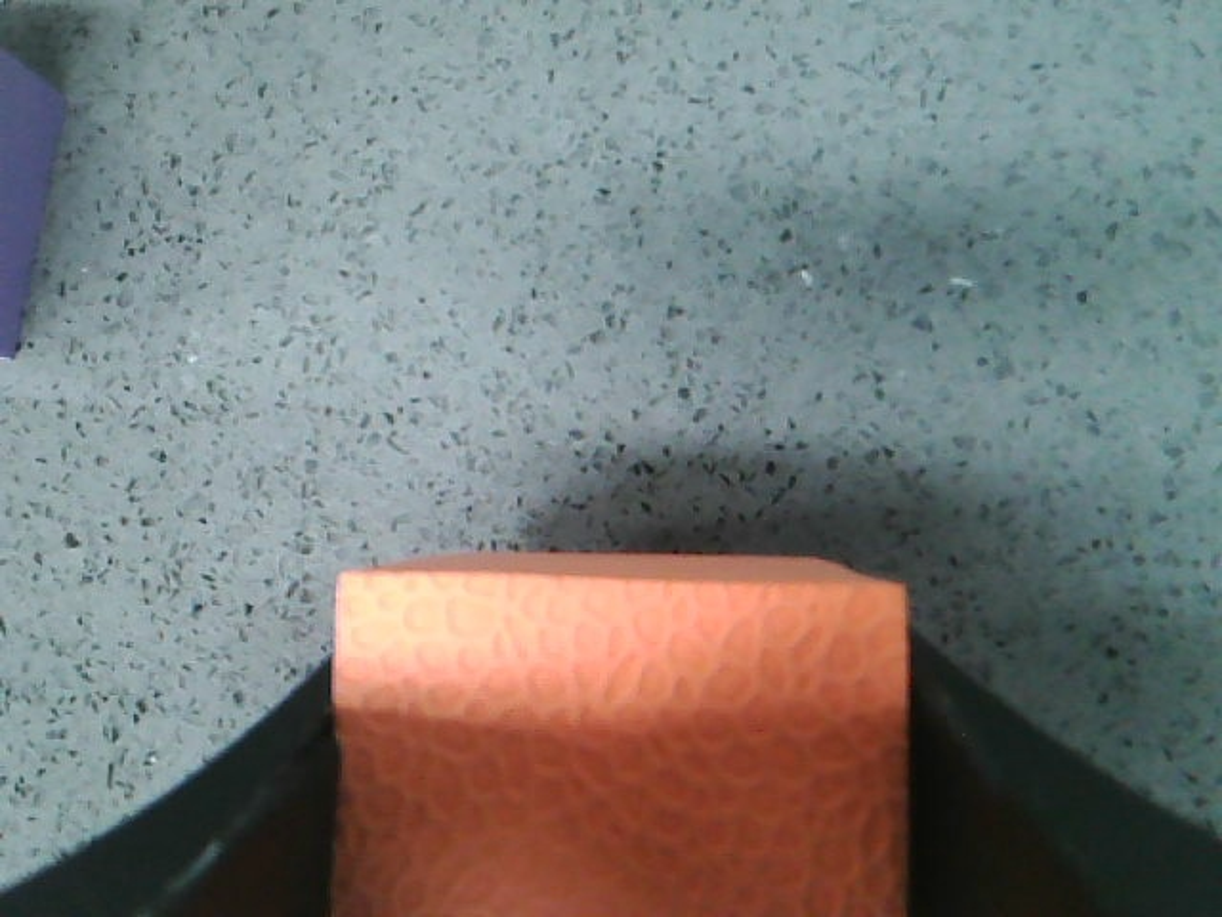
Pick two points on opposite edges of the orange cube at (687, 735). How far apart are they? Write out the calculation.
Physical size ≈ 5.3 cm
Edges: (338, 735), (905, 735)
Size in the image = 905 − 338 = 567 px
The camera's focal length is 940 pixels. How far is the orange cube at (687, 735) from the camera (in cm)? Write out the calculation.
Distance = focal length × physical size / size in the image = 940 × 5.3 / 567 = 8.8 cm
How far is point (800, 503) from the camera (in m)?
0.17
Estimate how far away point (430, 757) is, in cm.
8.9
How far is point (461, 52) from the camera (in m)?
0.20
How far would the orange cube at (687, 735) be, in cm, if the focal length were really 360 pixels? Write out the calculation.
Distance = focal length × physical size / size in the image = 360 × 5.3 / 567 = 3.4 cm
